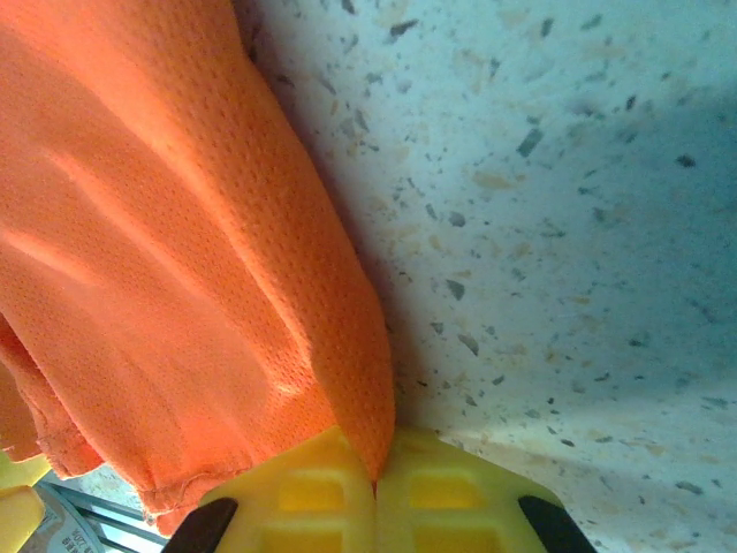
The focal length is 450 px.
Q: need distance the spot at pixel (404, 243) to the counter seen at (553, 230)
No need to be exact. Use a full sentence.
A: Going straight from the spot at pixel (404, 243) to the counter seen at (553, 230) covers 0.02 metres.
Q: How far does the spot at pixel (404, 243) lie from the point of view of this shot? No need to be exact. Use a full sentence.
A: The spot at pixel (404, 243) sits 0.07 metres from the camera.
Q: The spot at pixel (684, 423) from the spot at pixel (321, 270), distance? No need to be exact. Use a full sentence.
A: In the real scene, the spot at pixel (684, 423) and the spot at pixel (321, 270) are separated by 0.06 metres, point to point.
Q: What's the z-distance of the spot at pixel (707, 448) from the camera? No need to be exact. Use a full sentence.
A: The depth of the spot at pixel (707, 448) is 0.06 metres.
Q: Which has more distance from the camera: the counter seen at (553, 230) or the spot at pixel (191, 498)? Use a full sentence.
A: Depth comparison of the spot at pixel (191, 498) and the counter seen at (553, 230): the farther is the spot at pixel (191, 498).
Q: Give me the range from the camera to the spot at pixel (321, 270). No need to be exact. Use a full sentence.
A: As far as I can tell, the spot at pixel (321, 270) is 0.07 metres from the camera.
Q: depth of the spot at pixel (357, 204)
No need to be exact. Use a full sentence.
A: From where the picture was taken, the spot at pixel (357, 204) is about 0.07 metres away.
